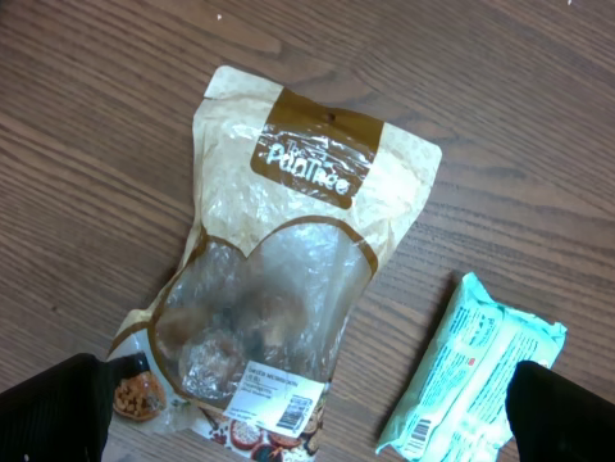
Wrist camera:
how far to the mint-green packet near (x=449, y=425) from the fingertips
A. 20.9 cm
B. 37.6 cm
A
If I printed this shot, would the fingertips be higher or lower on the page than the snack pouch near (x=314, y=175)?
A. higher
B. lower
B
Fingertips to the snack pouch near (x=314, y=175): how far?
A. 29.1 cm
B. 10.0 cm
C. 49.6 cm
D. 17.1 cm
D
